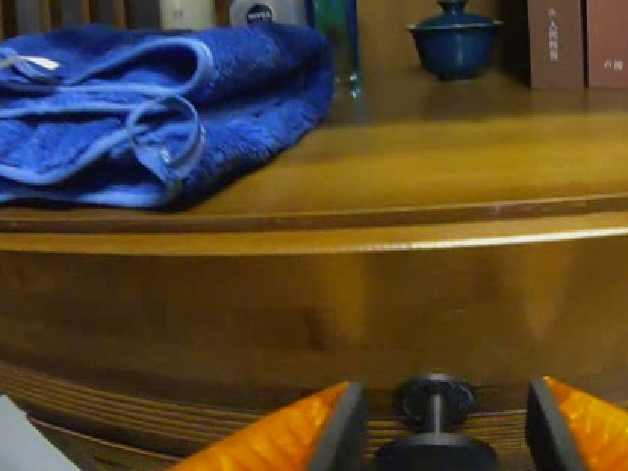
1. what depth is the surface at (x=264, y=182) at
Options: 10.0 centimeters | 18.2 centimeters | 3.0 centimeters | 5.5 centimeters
18.2 centimeters
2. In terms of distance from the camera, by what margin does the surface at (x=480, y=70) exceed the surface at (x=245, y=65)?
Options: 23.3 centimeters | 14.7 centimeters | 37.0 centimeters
14.7 centimeters
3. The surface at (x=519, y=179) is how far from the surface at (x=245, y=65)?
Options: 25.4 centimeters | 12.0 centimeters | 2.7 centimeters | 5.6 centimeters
12.0 centimeters
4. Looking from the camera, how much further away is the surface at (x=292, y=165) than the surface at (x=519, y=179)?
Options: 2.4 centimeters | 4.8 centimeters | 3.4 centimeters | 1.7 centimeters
4.8 centimeters
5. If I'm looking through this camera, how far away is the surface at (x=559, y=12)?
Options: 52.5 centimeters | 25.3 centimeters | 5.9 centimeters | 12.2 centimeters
25.3 centimeters
